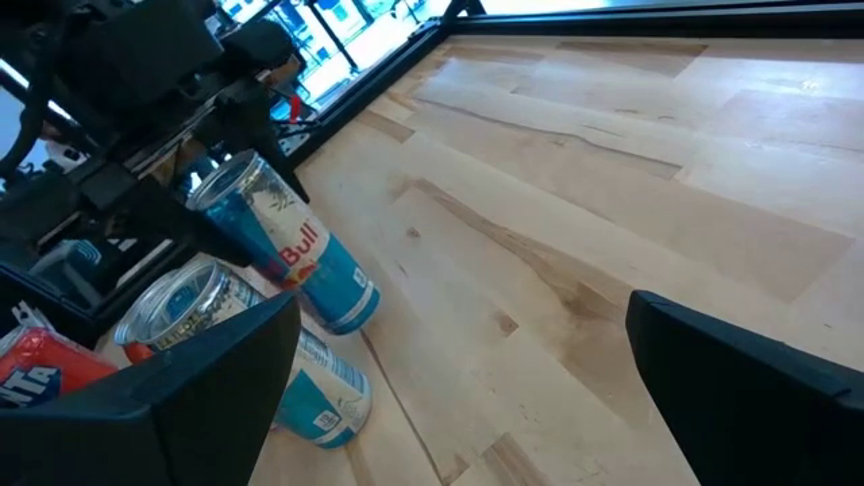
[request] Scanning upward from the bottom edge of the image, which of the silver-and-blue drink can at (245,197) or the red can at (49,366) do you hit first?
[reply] the red can
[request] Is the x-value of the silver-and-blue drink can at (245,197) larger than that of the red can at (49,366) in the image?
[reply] yes
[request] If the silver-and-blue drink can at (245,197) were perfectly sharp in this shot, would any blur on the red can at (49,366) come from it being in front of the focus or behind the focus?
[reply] behind the focus
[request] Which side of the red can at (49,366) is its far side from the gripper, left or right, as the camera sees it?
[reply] left
